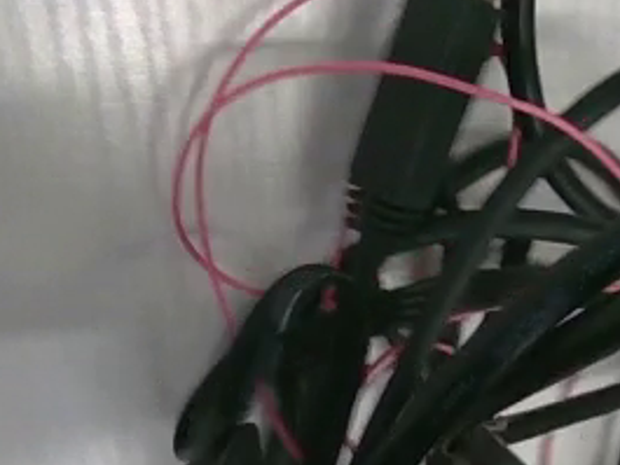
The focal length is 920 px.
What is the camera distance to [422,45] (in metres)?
0.158

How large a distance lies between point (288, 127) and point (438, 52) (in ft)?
0.095

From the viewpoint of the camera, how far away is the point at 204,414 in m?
0.165

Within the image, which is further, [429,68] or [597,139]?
[597,139]

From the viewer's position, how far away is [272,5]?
0.159m

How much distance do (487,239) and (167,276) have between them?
0.056 m

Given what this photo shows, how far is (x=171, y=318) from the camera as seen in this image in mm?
165

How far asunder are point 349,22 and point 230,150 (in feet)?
0.101

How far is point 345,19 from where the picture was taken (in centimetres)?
16.5

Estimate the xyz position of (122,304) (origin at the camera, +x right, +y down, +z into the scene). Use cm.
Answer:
(-3.2, 1.3, 16.1)

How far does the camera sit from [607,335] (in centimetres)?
11.0

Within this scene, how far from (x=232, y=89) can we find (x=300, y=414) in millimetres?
56

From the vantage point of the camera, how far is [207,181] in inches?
6.36

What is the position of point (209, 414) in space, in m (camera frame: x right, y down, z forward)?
(-0.018, 0.033, 0.164)

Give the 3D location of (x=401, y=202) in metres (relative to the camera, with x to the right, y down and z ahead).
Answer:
(0.016, -0.005, 0.159)

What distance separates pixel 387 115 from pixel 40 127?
0.056 meters

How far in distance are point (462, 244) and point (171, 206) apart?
5.0 cm

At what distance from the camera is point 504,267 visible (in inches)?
7.00

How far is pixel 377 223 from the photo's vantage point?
6.37 inches

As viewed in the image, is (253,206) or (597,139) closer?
(253,206)
